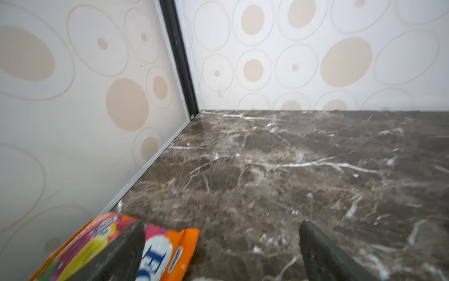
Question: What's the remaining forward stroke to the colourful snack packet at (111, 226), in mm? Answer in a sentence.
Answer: The axial distance from the jaws to the colourful snack packet at (111, 226) is 64 mm.

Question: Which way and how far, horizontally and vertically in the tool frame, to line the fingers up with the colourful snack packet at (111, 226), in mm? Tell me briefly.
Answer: You'd move 136 mm to the left and 87 mm down.

